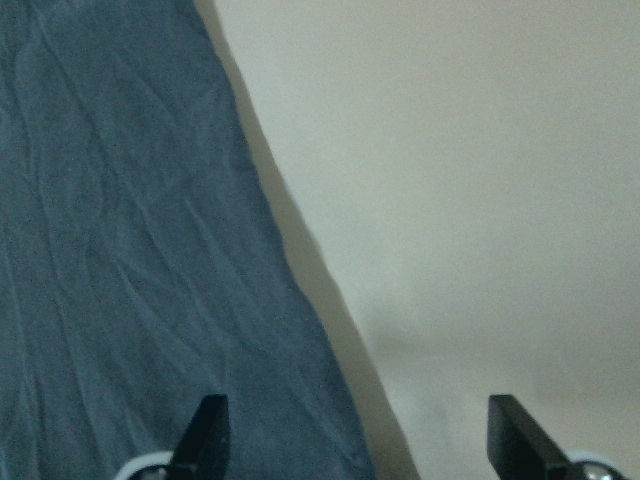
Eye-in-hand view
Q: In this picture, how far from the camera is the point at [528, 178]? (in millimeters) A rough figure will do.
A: About 176 millimetres
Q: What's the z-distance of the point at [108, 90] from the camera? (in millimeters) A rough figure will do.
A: About 257 millimetres
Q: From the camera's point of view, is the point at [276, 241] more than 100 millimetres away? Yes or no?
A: Yes
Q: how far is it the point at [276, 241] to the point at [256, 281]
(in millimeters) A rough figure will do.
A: About 20 millimetres
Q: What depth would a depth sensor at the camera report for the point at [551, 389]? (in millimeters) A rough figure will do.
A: About 163 millimetres
